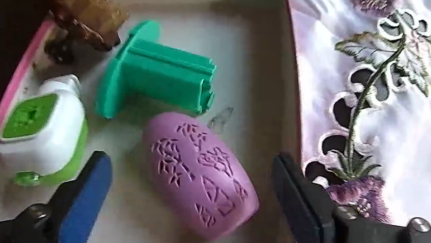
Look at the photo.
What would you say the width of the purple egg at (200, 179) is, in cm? The purple egg at (200, 179) measures 4.0 centimetres across.
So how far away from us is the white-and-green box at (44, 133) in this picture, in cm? Along the camera's viewing axis, the white-and-green box at (44, 133) is 12.1 centimetres out.
